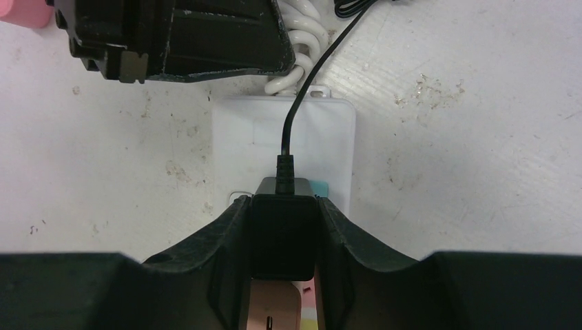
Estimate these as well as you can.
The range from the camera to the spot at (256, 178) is 168 millimetres.
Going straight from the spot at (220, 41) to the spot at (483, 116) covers 148 millimetres.
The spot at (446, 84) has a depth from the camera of 170 millimetres.
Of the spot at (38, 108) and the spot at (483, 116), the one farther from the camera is the spot at (38, 108).
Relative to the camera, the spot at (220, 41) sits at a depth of 119 millimetres.
